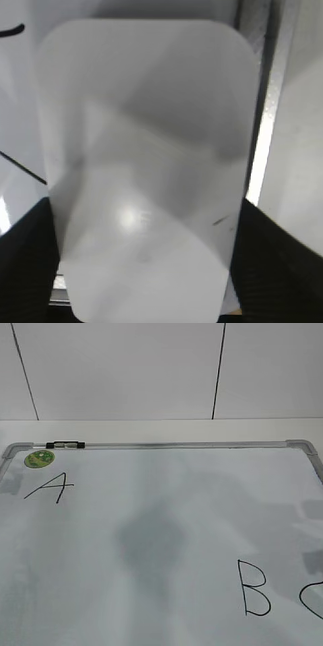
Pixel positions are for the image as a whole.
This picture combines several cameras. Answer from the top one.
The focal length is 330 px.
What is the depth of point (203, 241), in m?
0.108
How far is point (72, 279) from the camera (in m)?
0.121
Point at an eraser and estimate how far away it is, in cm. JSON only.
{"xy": [143, 168], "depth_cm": 9.5}
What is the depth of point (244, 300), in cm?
10.1
